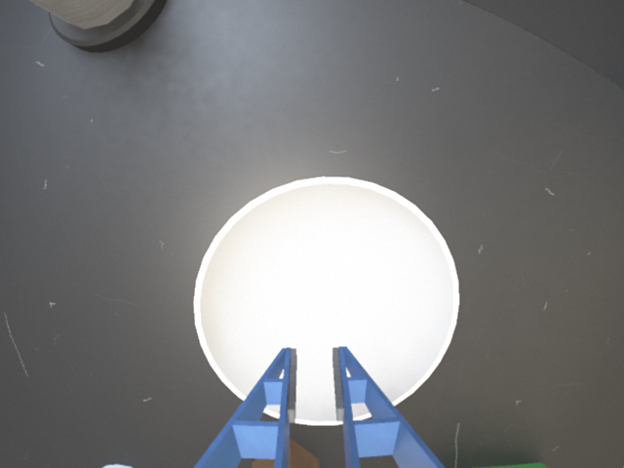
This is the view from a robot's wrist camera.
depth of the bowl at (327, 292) 9.6 inches
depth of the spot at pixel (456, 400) 10.6 inches
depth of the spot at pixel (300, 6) 8.5 inches
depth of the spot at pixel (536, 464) 11.4 inches
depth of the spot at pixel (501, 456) 11.2 inches
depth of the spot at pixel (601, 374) 10.9 inches
